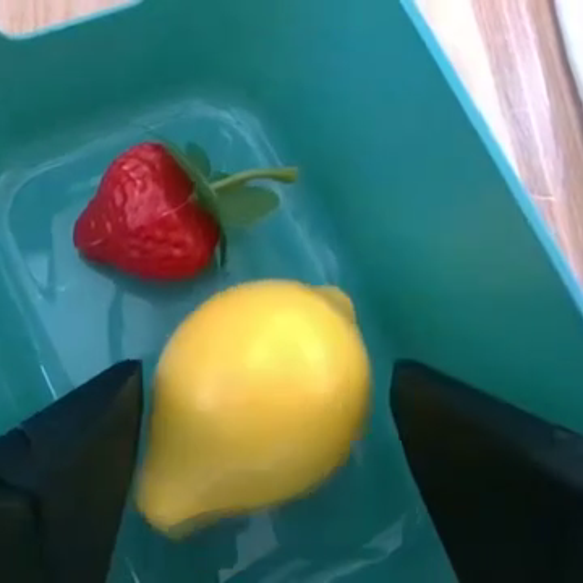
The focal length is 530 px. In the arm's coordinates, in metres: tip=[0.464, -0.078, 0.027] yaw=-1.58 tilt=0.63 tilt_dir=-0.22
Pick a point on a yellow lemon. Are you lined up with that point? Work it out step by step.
Yellow lemon: at (261, 397)
Going straight down, the gripper lands at: (273, 388)
Error right in the image: about -0.006 m
Error up in the image: about -0.003 m
Image right, in the arm's axes = (cos(yaw), sin(yaw)) = (cos(-1.58), sin(-1.58)) = (-0.009, -1.000)
Image up, in the arm's axes = (-sin(yaw), cos(yaw)) = (1.000, -0.009)
Move = error right * image right + error up * image up = -0.006 * (-0.009, -1.000) + (-0.003) * (1.000, -0.009) = (-0.003, 0.006) m
Target = tip + move = (0.464, -0.078) + (-0.003, 0.006) = (0.461, -0.072) m
Length of the move = sqrt((-0.003)^2 + 0.006^2) = 0.007 m
Lined up (within 0.02 m)? 0.007 < 0.02, so yes
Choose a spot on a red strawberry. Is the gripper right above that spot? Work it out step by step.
Red strawberry: at (148, 212)
Going straight down, the gripper lands at: (273, 388)
Error right in the image: about -0.027 m
Error up in the image: about 0.038 m
Image right, in the arm's axes = (cos(yaw), sin(yaw)) = (cos(-1.58), sin(-1.58)) = (-0.009, -1.000)
Image up, in the arm's axes = (-sin(yaw), cos(yaw)) = (1.000, -0.009)
Move = error right * image right + error up * image up = -0.027 * (-0.009, -1.000) + 0.038 * (1.000, -0.009) = (0.038, 0.027) m
Target = tip + move = (0.464, -0.078) + (0.038, 0.027) = (0.502, -0.051) m
Length of the move = sqrt(0.038^2 + 0.027^2) = 0.047 m
Lined up (within 0.02 m)? 0.047 >= 0.02, so no
